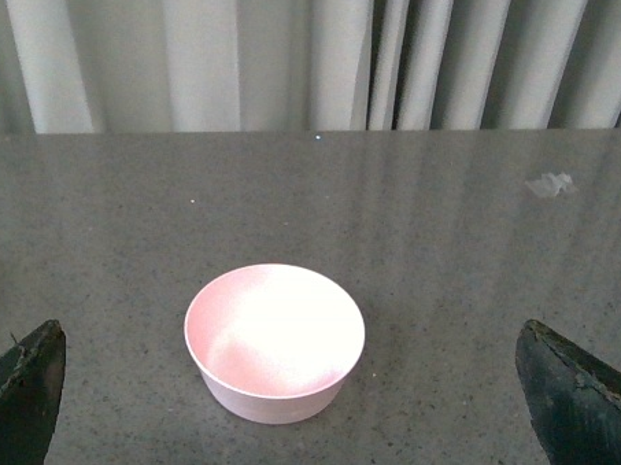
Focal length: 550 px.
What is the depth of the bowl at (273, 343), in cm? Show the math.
Real size ≈ 11.9 cm
Opposite edges: (242, 268), (315, 414)
Size in pixels = √((315 - 242)² + (414 - 268)²) = 163 px
Depth = focal length · real size / size in pixels = 550 · 11.9 / 163 = 40.2 cm
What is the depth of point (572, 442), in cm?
8.5
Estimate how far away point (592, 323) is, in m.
0.424
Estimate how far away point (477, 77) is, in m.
0.657
